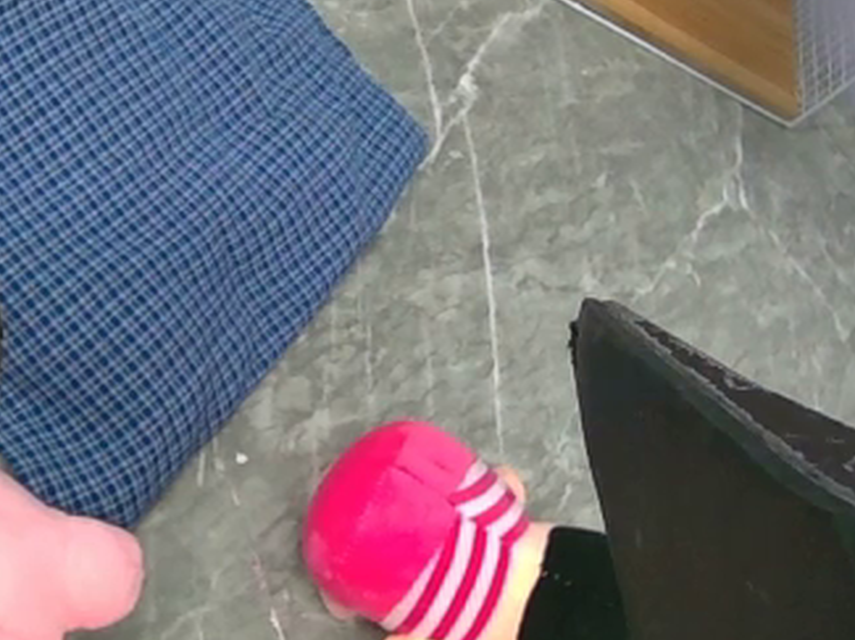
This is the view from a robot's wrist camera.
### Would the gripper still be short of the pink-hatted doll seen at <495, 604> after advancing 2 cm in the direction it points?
Yes

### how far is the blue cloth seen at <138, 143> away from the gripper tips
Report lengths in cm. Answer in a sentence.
The gap from the gripper tips to the blue cloth seen at <138, 143> is around 32.0 cm.

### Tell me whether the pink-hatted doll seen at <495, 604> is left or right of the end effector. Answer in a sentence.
To center on the pink-hatted doll seen at <495, 604>, the arm must translate right.

